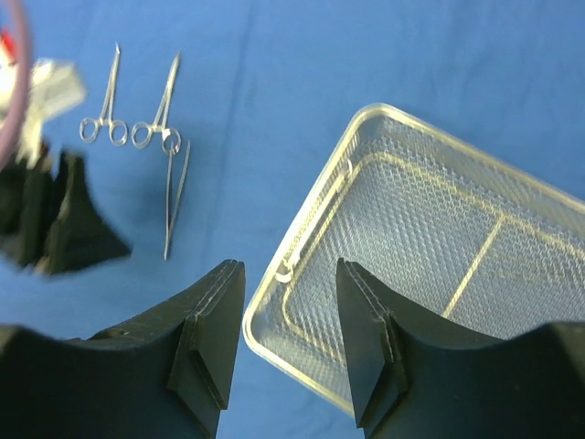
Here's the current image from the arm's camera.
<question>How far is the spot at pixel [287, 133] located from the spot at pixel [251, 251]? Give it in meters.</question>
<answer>Roughly 0.138 m.</answer>
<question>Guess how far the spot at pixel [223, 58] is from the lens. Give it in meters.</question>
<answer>Roughly 0.421 m.</answer>
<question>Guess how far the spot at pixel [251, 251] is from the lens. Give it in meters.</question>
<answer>Roughly 0.399 m.</answer>
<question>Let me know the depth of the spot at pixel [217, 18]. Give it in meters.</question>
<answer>Roughly 0.426 m.</answer>
